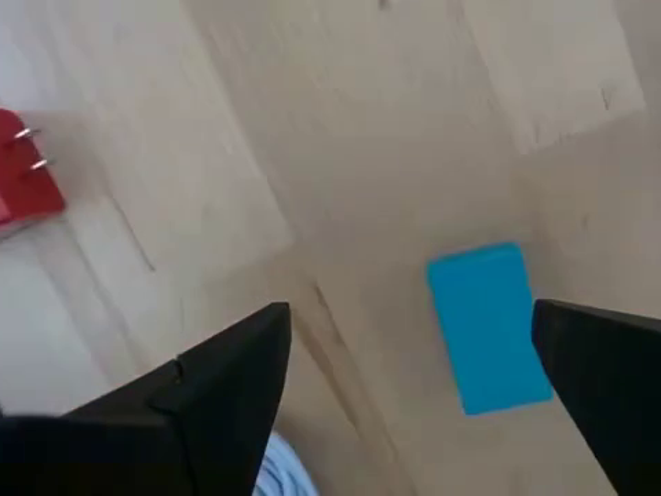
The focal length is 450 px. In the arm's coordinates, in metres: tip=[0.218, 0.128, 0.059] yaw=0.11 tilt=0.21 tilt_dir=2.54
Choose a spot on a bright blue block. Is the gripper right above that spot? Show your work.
Bright blue block: pixel (482, 296)
Spot straight below the gripper: (431, 258)
Offset right in the picture: about 0.020 m
Offset up in the picture: about -0.012 m
Picture right, in the arm's axes = (cos(yaw), sin(yaw)) = (cos(0.11), sin(0.11)) = (0.994, 0.110)
Picture up, in the arm's axes = (-sin(yaw), cos(yaw)) = (-0.110, 0.994)
Move = offset right * picture right + offset up * picture up = 0.020 * (0.994, 0.110) + (-0.012) * (-0.110, 0.994) = (0.021, -0.010) m
Target = tip + move = (0.218, 0.128) + (0.021, -0.010) = (0.239, 0.118) m
Distance to move = sqrt(0.021^2 + (-0.010)^2) = 0.023 m
Lined up (within 0.02 m)? 0.023 >= 0.02, so no
